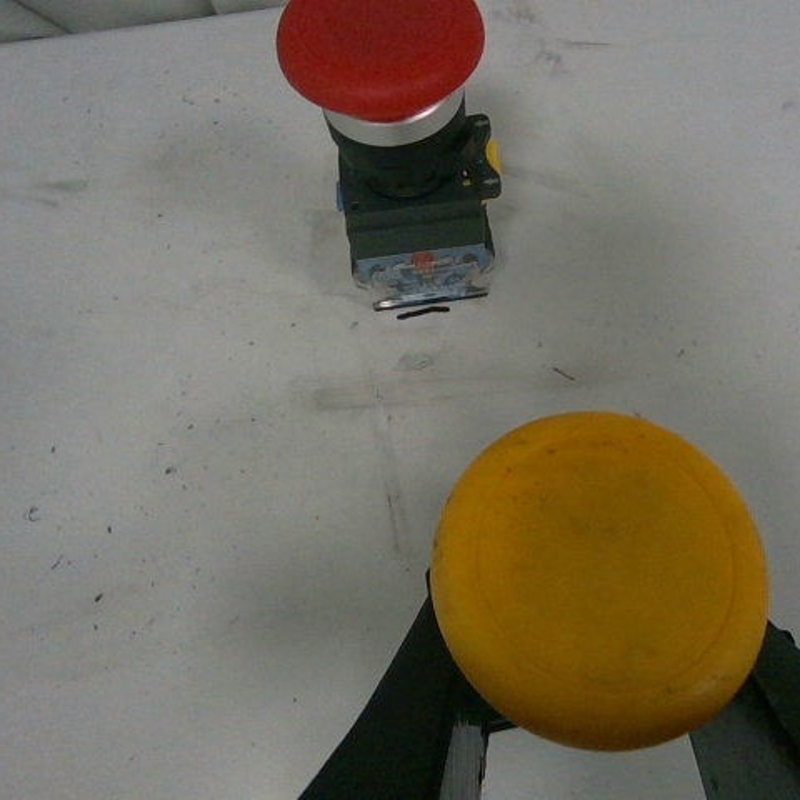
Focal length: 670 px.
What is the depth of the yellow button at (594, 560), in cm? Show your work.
Actual size ≈ 3.5 cm
Endpoints: (565, 414), (631, 747)
Size in pixels = √((631 - 565)² + (747 - 414)²) = 339 px
Distance = focal length × actual size / size in pixels = 670 × 3.5 / 339 = 6.9 cm
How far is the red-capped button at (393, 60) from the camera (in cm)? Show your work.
Actual size ≈ 3.7 cm
Endpoints: (279, 60), (477, 60)
Size in pixels = 477 - 279 = 198 px
Distance = focal length × actual size / size in pixels = 670 × 3.7 / 198 = 12.5 cm
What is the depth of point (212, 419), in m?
0.175
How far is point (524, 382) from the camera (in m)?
0.177
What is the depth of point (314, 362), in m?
0.181
